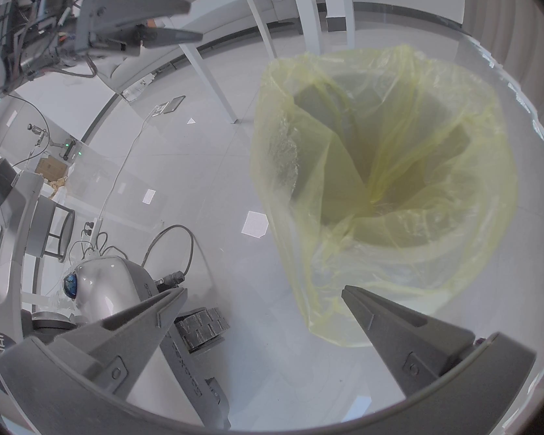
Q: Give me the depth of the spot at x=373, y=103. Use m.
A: 0.170
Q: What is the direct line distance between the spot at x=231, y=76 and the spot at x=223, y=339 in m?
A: 1.067
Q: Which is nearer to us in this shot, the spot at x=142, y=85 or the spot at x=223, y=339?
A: spot at x=223, y=339
